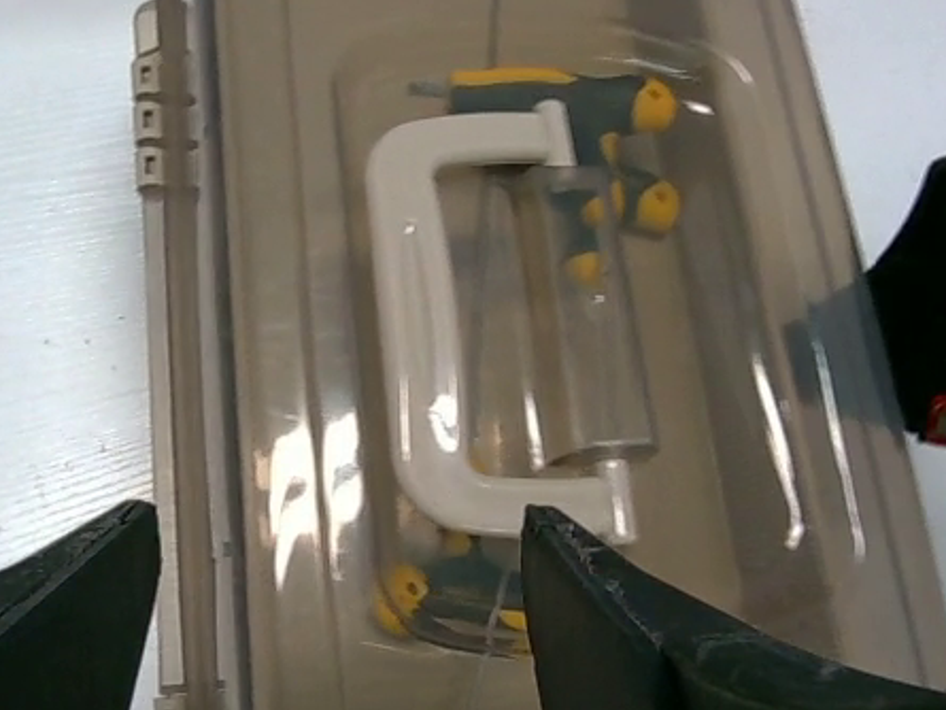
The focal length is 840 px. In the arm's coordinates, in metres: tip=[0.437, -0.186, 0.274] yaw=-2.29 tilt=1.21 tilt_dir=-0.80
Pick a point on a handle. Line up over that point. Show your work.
Handle: pixel (413, 266)
Where the gripper would land: (241, 630)
Offset right in the picture: about 0.025 m
Offset up in the picture: about 0.073 m
Picture right, in the arm's axes = (cos(yaw), sin(yaw)) = (cos(-2.29), sin(-2.29)) = (-0.659, -0.752)
Picture up, in the arm's axes = (-sin(yaw), cos(yaw)) = (0.752, -0.659)
Move = offset right * picture right + offset up * picture up = 0.025 * (-0.659, -0.752) + 0.073 * (0.752, -0.659) = (0.038, -0.067) m
New position = tip + move = (0.437, -0.186) + (0.038, -0.067) = (0.475, -0.253) m
Length of the move = sqrt(0.038^2 + (-0.067)^2) = 0.077 m
Lined up before the move (within 0.02 m)? 0.077 >= 0.02, so no
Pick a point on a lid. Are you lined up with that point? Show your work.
Lid: pixel (517, 213)
Where the gripper would land: (241, 630)
Offset right in the picture: about 0.057 m
Offset up in the picture: about 0.099 m
Picture right, in the arm's axes = (cos(yaw), sin(yaw)) = (cos(-2.29), sin(-2.29)) = (-0.659, -0.752)
Picture up, in the arm's axes = (-sin(yaw), cos(yaw)) = (0.752, -0.659)
Move = offset right * picture right + offset up * picture up = 0.057 * (-0.659, -0.752) + 0.099 * (0.752, -0.659) = (0.037, -0.108) m
New position = tip + move = (0.437, -0.186) + (0.037, -0.108) = (0.474, -0.294) m
Length of the move = sqrt(0.037^2 + (-0.108)^2) = 0.114 m
Lined up (within 0.02 m)? 0.114 >= 0.02, so no
